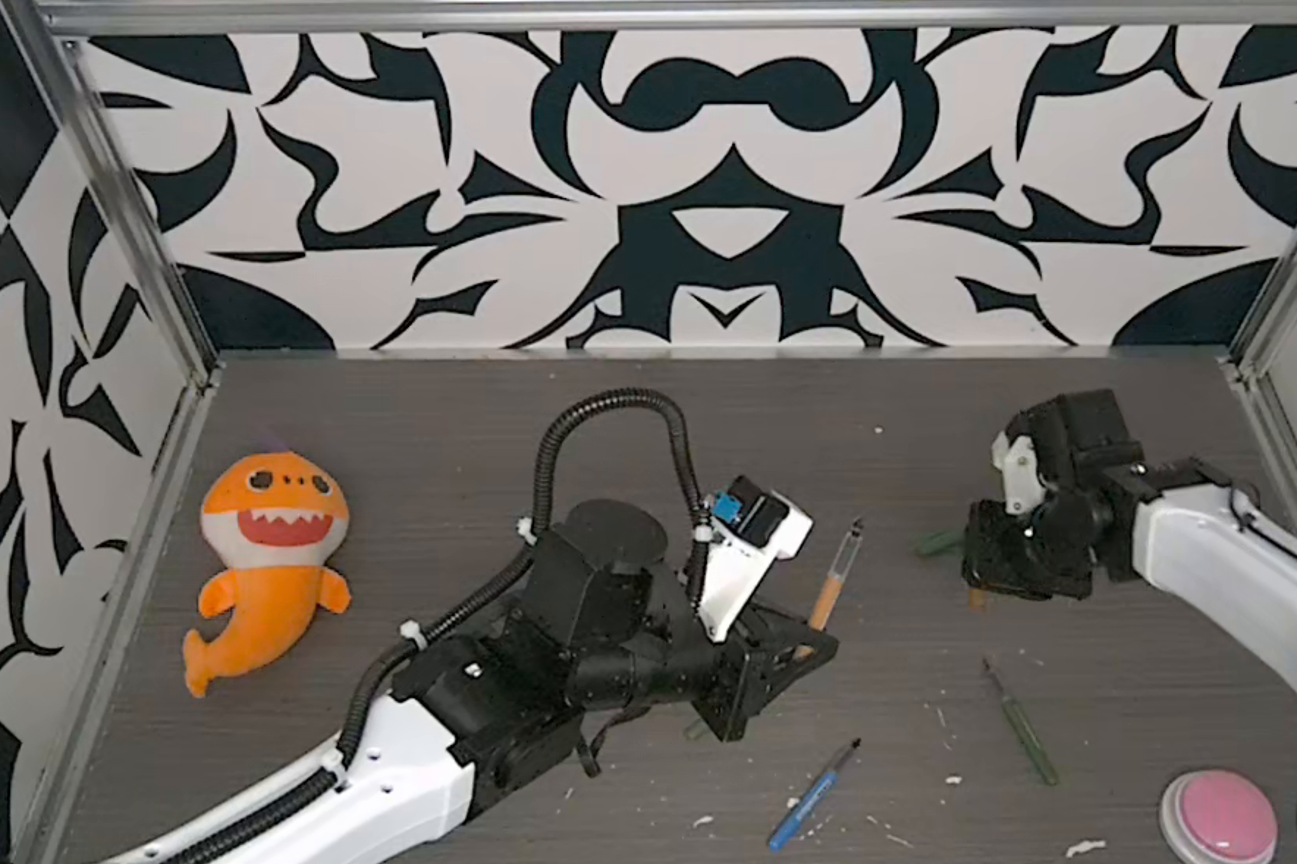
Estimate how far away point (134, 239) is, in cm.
113.3
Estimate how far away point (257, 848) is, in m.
0.470
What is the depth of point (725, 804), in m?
0.913
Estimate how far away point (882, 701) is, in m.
0.978
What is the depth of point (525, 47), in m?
1.019
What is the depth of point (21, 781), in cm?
95.2
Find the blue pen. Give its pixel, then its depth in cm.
(800, 816), 90.0 cm
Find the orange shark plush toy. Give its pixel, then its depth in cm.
(275, 524), 98.9 cm
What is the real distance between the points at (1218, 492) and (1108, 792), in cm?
35.7
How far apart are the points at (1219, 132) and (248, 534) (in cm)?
99.7
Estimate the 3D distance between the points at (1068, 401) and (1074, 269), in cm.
49.4
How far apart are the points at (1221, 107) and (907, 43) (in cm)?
32.3
